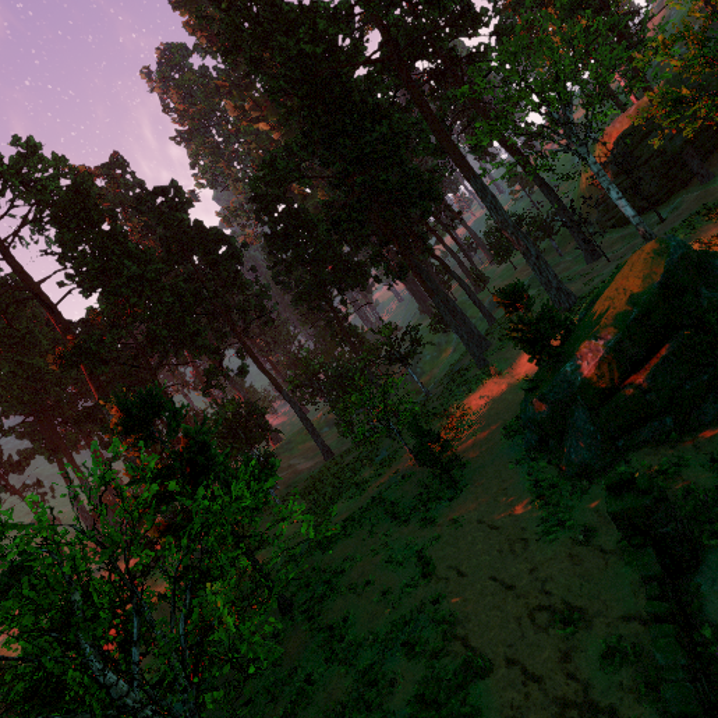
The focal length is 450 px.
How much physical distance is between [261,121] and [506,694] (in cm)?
6860

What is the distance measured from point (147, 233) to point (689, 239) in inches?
2290

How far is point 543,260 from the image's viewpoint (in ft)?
95.1

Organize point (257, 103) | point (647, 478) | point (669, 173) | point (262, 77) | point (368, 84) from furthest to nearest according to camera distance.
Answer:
point (257, 103), point (669, 173), point (262, 77), point (368, 84), point (647, 478)

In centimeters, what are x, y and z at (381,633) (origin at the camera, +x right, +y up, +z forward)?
(75, -913, 1560)

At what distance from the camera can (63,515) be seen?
78963 mm

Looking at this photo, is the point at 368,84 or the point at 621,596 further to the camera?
the point at 368,84

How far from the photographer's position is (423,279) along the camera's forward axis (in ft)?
104

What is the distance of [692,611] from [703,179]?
37974 millimetres

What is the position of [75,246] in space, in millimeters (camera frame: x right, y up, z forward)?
(-22307, 8984, 34690)

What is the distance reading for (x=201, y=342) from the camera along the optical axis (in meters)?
36.5

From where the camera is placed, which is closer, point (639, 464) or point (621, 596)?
point (621, 596)

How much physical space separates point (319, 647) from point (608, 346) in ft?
47.3

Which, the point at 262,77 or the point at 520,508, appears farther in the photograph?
the point at 262,77

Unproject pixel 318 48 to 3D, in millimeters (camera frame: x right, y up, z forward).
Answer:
(-2772, 21440, 29300)

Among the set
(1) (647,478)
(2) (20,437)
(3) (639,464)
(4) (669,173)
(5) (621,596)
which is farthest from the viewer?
(2) (20,437)

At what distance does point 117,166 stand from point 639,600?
64998mm

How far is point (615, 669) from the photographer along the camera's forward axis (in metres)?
10.3

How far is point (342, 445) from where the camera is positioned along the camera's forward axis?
43396 mm

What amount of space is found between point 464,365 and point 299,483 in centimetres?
1727

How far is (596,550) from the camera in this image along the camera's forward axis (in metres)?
13.6

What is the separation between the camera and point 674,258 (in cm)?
1393

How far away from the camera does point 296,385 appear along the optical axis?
149 ft
